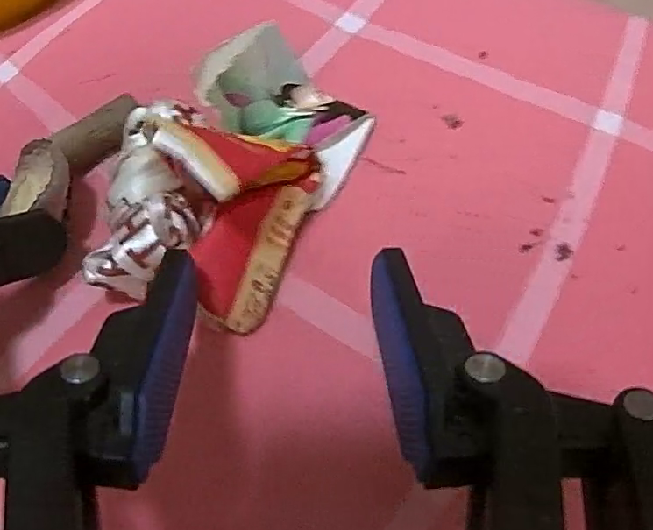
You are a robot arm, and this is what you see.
Camera-to-pixel (233, 222) range?
A. 7.0 centimeters
B. 13.1 centimeters
C. 46.9 centimeters
D. 24.8 centimeters
B
Give me the range from the camera to pixel (218, 86).
A. 14.8 centimeters
B. 24.9 centimeters
A
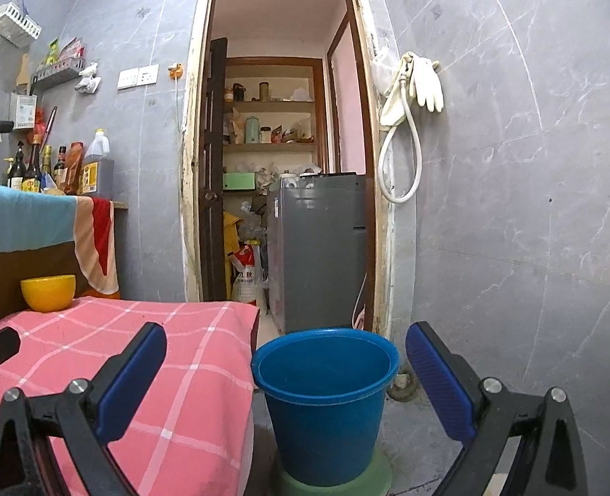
Camera-to-pixel (95, 363) range?
A. 24.8 centimeters
B. 11.7 centimeters
A
Give me the range from the camera to pixel (411, 147).
A. 97.1 centimeters
B. 23.5 centimeters
C. 197.3 centimeters
D. 47.8 centimeters
A
